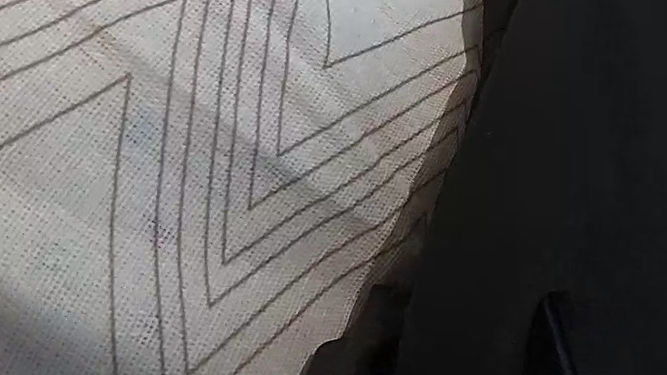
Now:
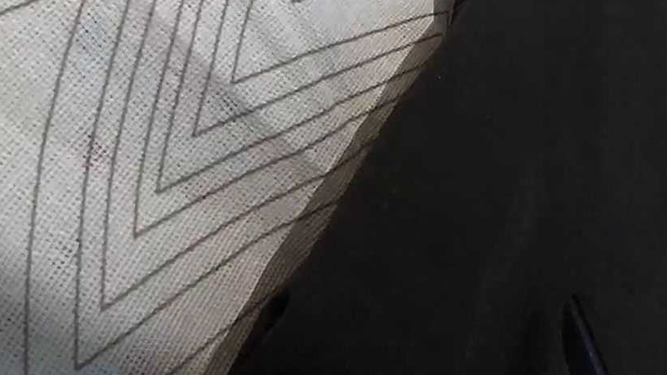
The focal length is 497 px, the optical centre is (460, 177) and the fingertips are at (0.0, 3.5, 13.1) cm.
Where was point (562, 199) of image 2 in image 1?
[606, 209]
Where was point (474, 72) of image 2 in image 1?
[509, 101]
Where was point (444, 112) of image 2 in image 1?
[484, 147]
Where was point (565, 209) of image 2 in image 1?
[610, 218]
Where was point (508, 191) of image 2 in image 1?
[553, 211]
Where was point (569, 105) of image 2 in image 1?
[604, 117]
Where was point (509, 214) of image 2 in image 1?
[555, 233]
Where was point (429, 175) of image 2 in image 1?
[475, 211]
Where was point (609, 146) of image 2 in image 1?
[647, 149]
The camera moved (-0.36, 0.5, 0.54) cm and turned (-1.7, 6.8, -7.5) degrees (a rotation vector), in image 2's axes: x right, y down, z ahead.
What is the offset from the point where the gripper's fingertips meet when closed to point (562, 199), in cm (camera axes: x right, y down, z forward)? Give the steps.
In image 1: (606, 209)
Lens distortion: too large to triangulate
Depth by eye: about 15.2 cm
Right of the camera = (x - centre x) * depth / focal length = (562 - 460) * 15.2 / 497 = 3.1 cm
Down from the camera = (y - centre y) * depth / focal length = (199 - 177) * 15.2 / 497 = 0.7 cm
From the fingertips = (right, down, depth) - fingertips = (3.1, 0.7, 15.2) - (0.0, 3.5, 13.1) = (3.1, -2.8, 2.1) cm
Would the fingertips close on that exact spot? no
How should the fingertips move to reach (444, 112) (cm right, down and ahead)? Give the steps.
In image 1: (484, 147)
Lens distortion: small
Without the rotation = (484, 147) rotated by (1.7, -6.8, 7.5) degrees = (430, 132)
Parallax in y = 132 - 112 = 20 px
Pixels from centre = 132 - 177 = -45 px
Depth = (focal length * move down - pixels from centre * move ahead) / parallax = (497 * 0.5 - (-45) * 0.54) / 20 = (248.5 - (-24.3)) / 20 = 272.8 / 20 = 13.6 cm
Right of the camera = (x - centre x) * depth / focal length = (444 - 460) * 13.6 / 497 = -0.4 cm
Down from the camera = (y - centre y) * depth / focal length = (112 - 177) * 13.6 / 497 = -1.8 cm
From the fingertips = (right, down, depth) - fingertips = (-0.4, -1.8, 13.6) - (0.0, 3.5, 13.1) = (-0.4, -5.3, 0.5) cm
Would the fingertips close on that exact spot? no
